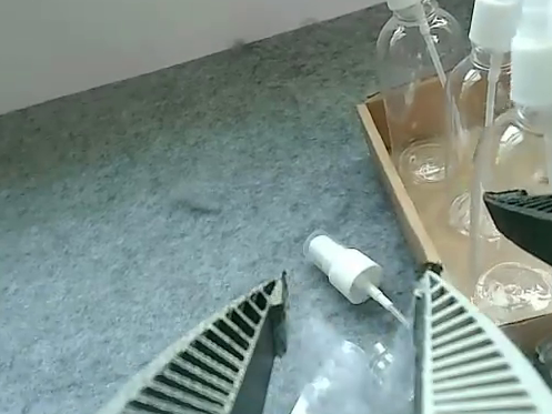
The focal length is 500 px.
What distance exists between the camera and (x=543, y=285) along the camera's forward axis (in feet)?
0.633

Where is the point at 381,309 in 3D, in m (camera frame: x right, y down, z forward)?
(0.052, 0.050, 0.244)

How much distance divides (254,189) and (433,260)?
14.6 centimetres

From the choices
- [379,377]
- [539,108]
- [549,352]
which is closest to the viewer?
[539,108]

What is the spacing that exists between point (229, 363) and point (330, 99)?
28.8cm

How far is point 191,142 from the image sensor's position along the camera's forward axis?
1.229 feet

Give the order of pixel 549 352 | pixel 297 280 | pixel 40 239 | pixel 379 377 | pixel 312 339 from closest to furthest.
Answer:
pixel 549 352 < pixel 379 377 < pixel 312 339 < pixel 297 280 < pixel 40 239

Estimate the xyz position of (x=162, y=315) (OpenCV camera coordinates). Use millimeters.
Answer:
(-62, 60, 279)

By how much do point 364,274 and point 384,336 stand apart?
31mm

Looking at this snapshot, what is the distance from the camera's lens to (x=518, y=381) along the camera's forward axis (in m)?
0.087

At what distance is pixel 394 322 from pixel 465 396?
0.155 metres

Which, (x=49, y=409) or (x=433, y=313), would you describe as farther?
(x=49, y=409)

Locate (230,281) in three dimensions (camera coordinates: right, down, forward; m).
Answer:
(-0.025, 0.042, 0.281)

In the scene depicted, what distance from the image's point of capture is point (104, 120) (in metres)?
0.425

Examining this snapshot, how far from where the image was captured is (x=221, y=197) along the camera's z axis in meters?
0.328

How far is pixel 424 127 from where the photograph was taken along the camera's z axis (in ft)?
0.865

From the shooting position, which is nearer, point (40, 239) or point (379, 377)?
point (379, 377)

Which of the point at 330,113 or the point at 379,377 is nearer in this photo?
the point at 379,377

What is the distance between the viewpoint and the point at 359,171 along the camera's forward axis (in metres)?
0.308

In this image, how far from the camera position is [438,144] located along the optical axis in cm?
28.0

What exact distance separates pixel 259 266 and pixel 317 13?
25.4 centimetres

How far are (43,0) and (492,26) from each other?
1.214 feet

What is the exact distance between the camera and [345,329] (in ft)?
0.796
